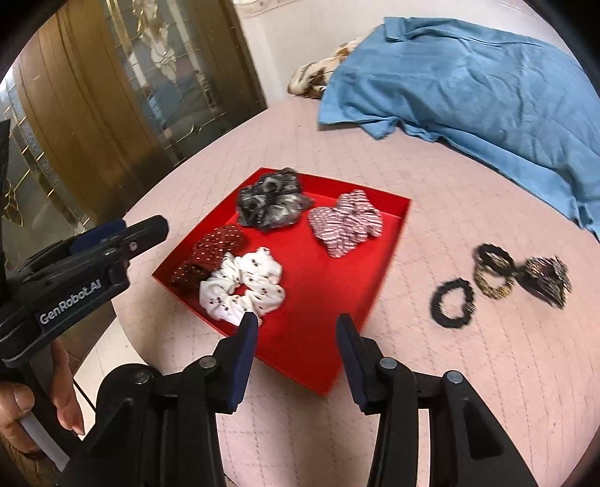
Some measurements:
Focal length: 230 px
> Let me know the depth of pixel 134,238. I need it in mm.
Depth: 108 millimeters.
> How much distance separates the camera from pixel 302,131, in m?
I'd say 0.494 meters.
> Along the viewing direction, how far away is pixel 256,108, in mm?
Estimated at 990 millimeters.
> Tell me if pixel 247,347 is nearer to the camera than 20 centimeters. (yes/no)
Yes
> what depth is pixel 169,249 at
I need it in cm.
About 32.3 centimeters from the camera.
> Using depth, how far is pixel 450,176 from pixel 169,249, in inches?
Somewhere around 19.0 inches.
